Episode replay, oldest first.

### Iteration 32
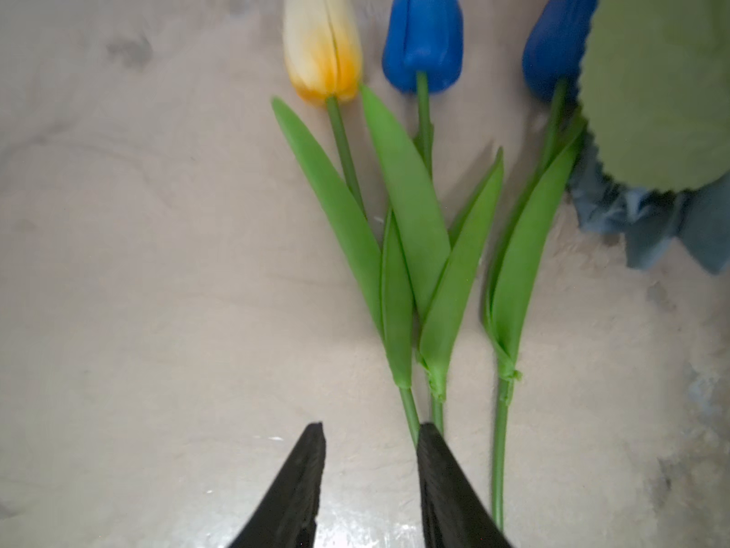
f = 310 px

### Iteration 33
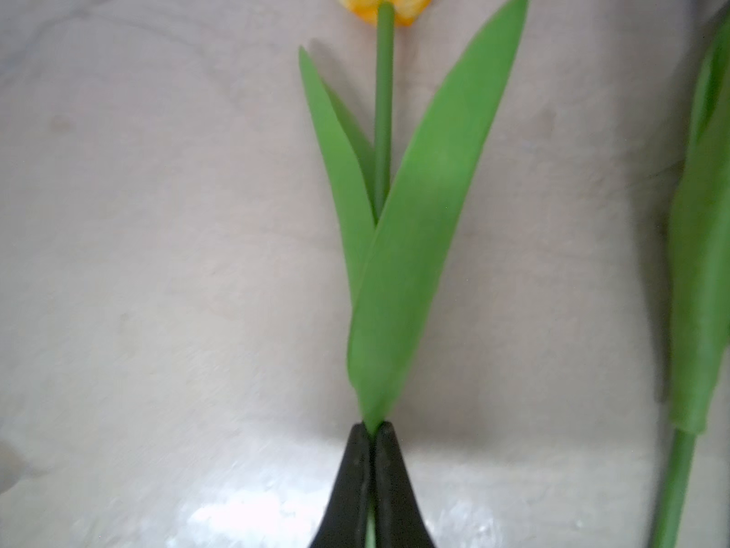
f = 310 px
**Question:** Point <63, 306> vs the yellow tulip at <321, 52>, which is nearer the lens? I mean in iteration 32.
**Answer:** yellow tulip at <321, 52>


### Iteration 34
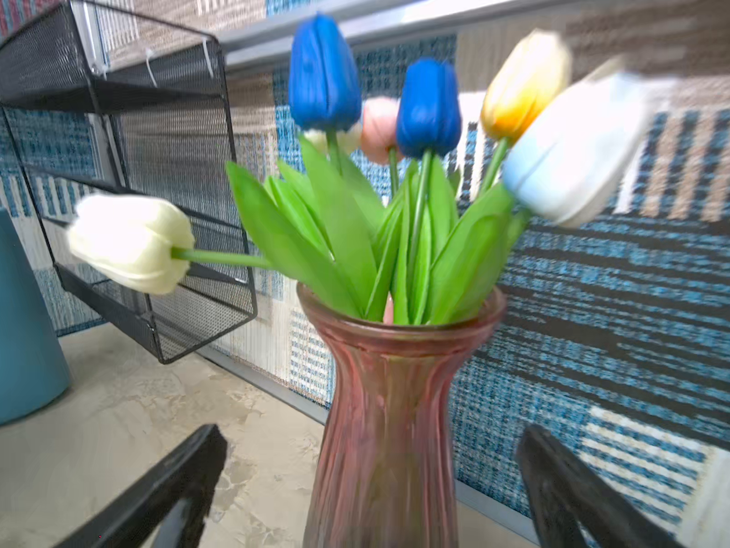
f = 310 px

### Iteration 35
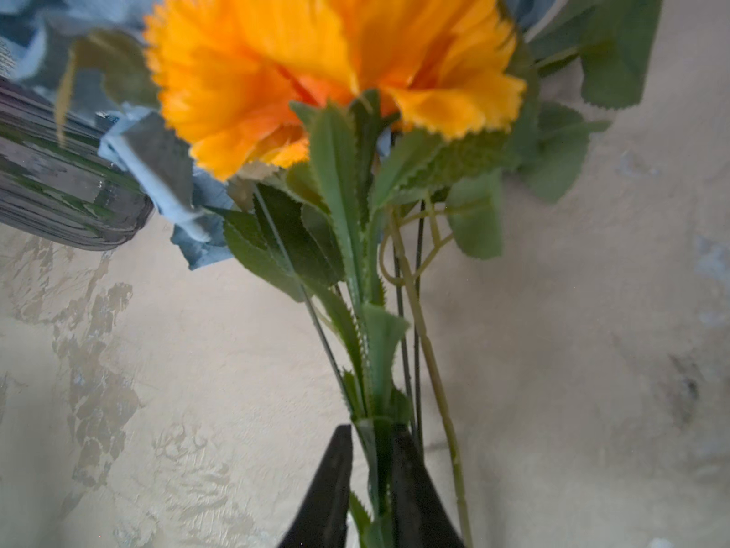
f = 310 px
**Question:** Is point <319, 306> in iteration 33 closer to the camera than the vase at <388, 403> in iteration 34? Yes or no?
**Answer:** yes

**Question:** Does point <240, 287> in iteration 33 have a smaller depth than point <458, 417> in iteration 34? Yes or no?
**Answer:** yes


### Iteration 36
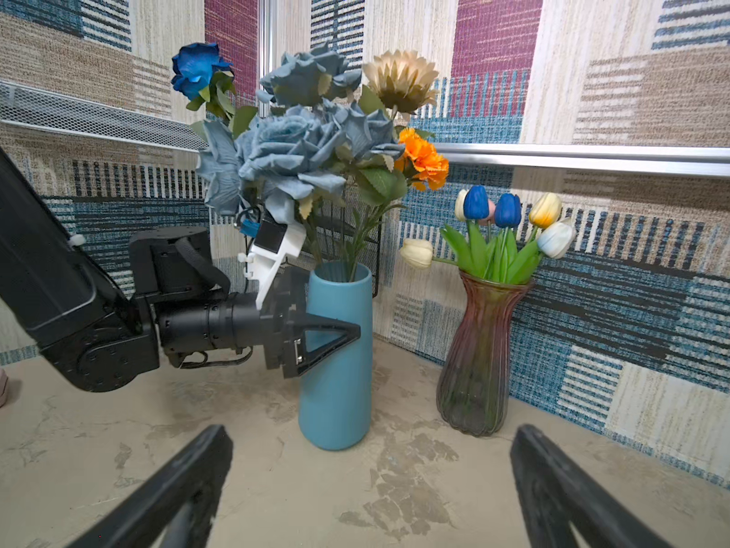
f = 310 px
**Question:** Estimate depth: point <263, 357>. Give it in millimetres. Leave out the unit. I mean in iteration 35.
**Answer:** 185


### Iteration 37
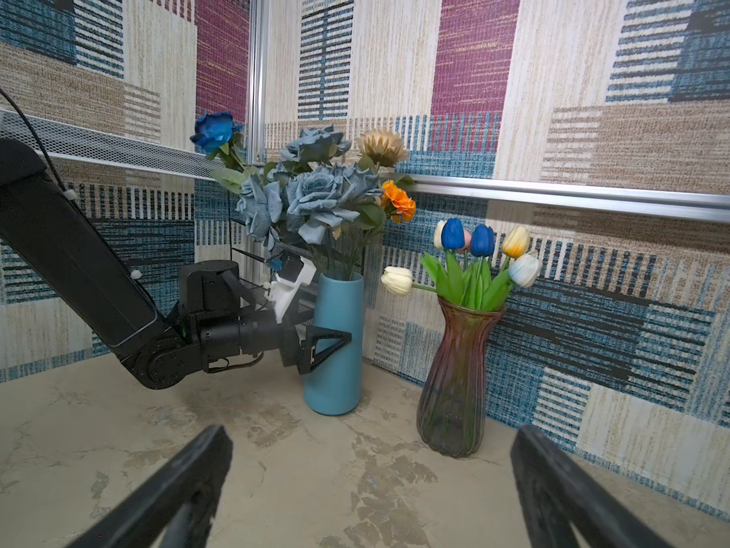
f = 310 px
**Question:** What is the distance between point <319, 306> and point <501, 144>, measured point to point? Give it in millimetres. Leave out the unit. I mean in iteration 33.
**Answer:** 81

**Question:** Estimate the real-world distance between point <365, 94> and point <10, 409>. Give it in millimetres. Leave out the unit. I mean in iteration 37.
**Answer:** 774

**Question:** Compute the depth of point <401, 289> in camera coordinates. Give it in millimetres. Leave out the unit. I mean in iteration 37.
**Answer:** 417

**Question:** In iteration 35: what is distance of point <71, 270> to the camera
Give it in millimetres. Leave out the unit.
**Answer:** 317

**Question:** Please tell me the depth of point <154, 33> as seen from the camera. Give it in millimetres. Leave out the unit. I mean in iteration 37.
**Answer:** 637

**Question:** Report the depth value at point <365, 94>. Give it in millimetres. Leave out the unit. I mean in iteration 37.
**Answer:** 658

